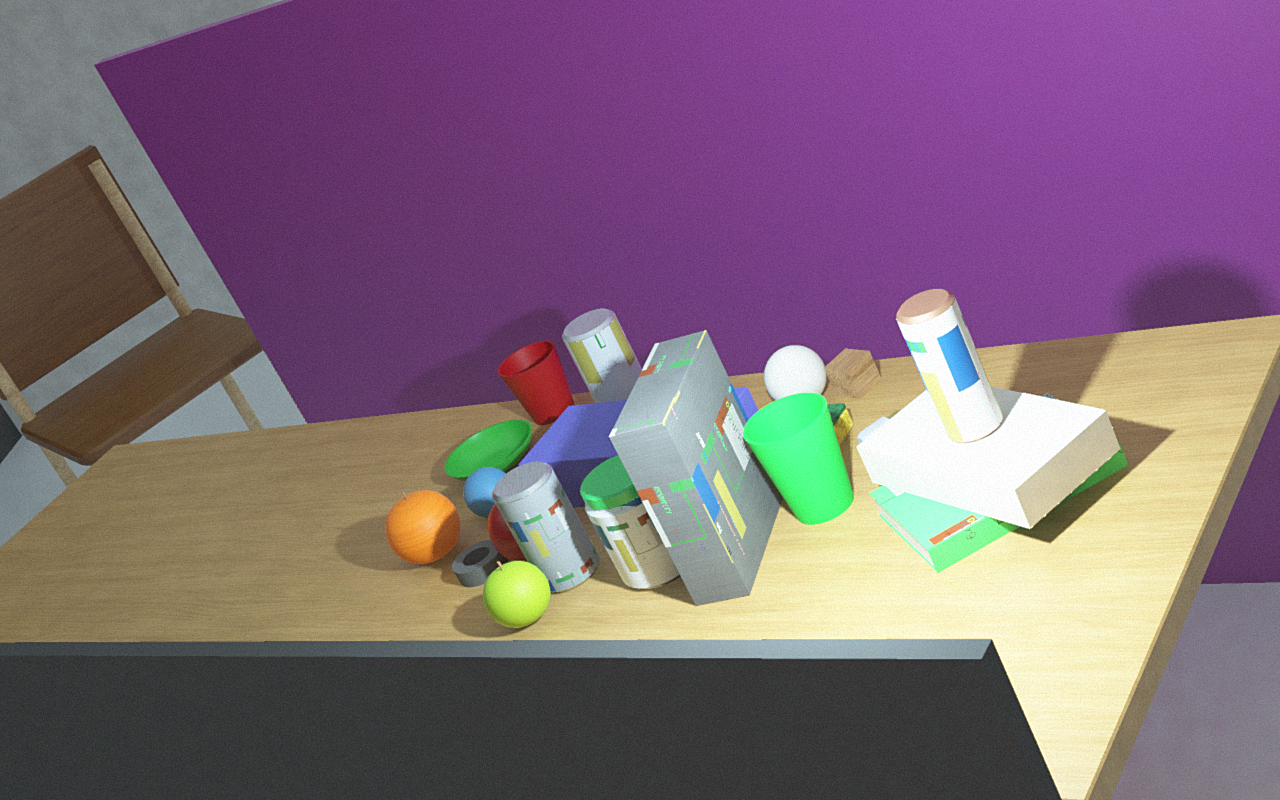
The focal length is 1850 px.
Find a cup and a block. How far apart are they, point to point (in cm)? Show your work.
Cup: pixel (538, 381), depth ≈ 219.0 cm
Block: pixel (852, 373), depth ≈ 193.3 cm
Gap in the image plane ≈ 34.2 cm
Depth gap = 219.0 - 193.3 = 25.7 cm
Straight-line distance = sqrt(gap in the image plane^2 + depth gap^2) = sqrt(34.2^2 + 25.7^2) = 42.8 cm
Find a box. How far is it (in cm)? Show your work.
Position in the image: (697, 468)
Opposite edges: (647, 361), (752, 583)
Size in pixels = sqrt((752 - 647)^2 + (583 - 361)^2) = 246 px
True size ≈ 23.0 cm
Distance from the camera = focal length * true size / size in pixels = 1850 * 23.0 / 246 = 173.0 cm
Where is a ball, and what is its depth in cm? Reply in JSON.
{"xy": [481, 490], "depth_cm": 203.9}
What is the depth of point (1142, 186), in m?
2.12
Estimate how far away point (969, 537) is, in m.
1.61
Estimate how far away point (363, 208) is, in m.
2.78
